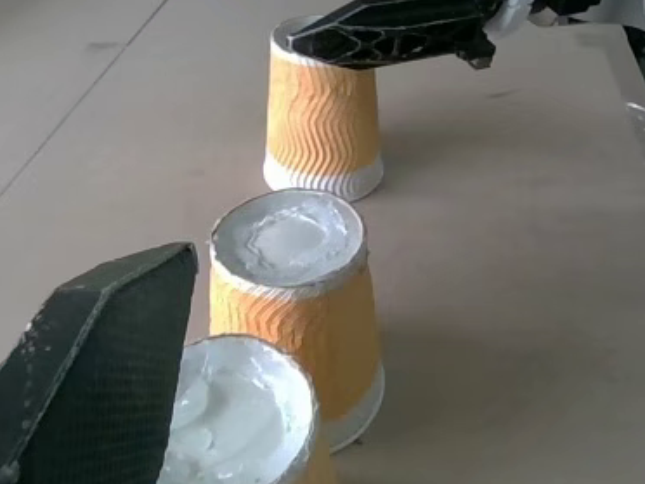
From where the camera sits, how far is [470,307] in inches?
12.61

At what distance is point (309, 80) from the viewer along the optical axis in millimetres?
325

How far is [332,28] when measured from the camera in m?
0.26

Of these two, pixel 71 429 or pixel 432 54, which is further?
pixel 432 54

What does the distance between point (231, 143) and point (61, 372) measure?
371 millimetres

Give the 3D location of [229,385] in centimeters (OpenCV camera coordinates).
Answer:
(-2.5, 3.9, 19.0)

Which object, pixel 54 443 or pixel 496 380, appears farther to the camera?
pixel 496 380

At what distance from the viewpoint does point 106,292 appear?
73 mm

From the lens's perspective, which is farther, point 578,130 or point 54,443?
point 578,130

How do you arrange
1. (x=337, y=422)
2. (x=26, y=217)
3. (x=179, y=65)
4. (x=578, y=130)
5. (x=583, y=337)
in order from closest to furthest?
(x=337, y=422) < (x=583, y=337) < (x=26, y=217) < (x=578, y=130) < (x=179, y=65)

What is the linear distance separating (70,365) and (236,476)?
115 mm

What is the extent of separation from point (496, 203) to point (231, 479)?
0.827ft

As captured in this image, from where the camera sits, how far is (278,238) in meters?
0.24

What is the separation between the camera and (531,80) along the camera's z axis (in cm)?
48.0

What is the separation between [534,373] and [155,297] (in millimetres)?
238

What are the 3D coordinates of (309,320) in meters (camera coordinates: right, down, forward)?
(-0.004, 0.026, 0.227)

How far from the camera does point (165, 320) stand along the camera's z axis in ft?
0.29

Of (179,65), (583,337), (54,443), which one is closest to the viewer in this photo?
(54,443)

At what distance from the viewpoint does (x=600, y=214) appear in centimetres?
36.7

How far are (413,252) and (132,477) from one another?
28.1 cm

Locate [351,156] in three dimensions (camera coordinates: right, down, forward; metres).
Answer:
(0.016, -0.046, 0.367)

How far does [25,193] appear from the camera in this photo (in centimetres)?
39.3

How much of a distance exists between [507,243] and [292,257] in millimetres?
164
